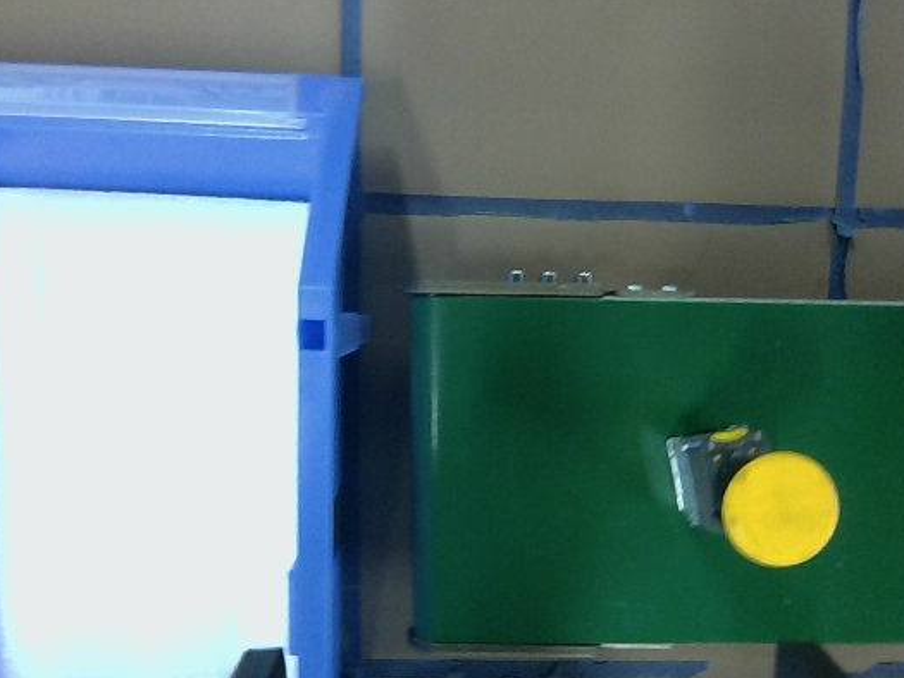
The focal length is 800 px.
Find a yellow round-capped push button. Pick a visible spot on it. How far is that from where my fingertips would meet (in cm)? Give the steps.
Where the fingertips would meet: at (524, 666), depth ~ 16.0 cm
Yellow round-capped push button: at (780, 505), depth ~ 27.7 cm
Forward = object depth - fingertip depth = 27.7 - 16.0 = 11.7 cm
Right of the fingertips ~ 9.8 cm
Down from the fingertips ~ -1.4 cm
Total distance = sqrt(forward**2 + right**2 + down**2) = sqrt(11.7**2 + 9.8**2 + (-1.4)**2) = 15.3 cm
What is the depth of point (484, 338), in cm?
32.3
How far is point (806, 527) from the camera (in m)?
0.277
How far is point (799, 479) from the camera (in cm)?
27.7
